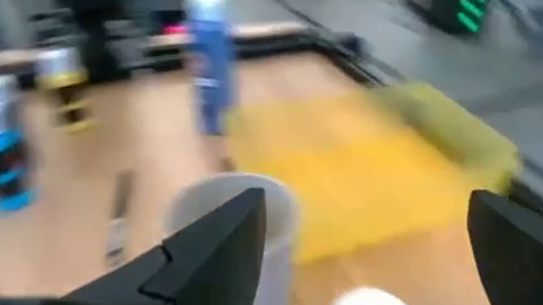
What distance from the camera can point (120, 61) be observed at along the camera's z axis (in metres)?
0.73

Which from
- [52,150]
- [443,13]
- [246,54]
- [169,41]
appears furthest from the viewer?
[443,13]

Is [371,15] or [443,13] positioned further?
[371,15]

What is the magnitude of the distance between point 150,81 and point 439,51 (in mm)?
2833

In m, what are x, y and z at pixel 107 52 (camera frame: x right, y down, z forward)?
(-0.246, -0.153, 0.710)

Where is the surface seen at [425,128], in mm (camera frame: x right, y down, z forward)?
(192, -30, 537)

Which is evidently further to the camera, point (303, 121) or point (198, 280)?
point (303, 121)

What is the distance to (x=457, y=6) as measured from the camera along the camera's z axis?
3.33 meters

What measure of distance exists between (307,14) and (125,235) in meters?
3.73

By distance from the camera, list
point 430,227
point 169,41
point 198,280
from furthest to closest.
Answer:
point 169,41 → point 430,227 → point 198,280

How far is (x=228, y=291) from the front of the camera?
0.08m

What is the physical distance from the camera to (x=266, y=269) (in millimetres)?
258

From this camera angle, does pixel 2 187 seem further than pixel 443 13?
No

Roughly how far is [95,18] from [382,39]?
296.2 centimetres

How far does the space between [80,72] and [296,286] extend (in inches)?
20.33

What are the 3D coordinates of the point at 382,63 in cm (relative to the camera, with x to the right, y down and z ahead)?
(75.7, -60.3, 294.2)

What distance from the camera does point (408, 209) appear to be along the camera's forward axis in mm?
387

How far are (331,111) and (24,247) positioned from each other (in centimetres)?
32.9

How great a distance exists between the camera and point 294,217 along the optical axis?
0.27m

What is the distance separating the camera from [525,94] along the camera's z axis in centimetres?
249.5

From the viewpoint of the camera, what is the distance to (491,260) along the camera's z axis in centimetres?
8.9

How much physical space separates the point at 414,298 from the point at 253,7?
3947 mm

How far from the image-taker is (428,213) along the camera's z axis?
0.40 m
